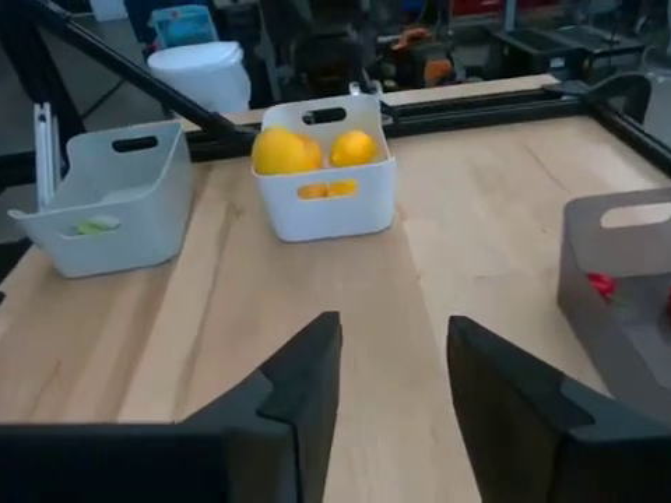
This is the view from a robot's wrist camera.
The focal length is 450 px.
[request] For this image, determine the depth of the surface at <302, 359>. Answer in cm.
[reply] 7.8 centimetres
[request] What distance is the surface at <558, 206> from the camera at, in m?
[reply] 0.460 metres
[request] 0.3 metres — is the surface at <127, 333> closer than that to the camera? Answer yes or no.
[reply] no
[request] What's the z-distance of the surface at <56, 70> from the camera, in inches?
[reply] 23.1 inches
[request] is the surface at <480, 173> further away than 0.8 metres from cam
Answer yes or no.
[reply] no
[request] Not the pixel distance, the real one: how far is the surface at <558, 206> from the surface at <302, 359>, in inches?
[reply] 17.9 inches
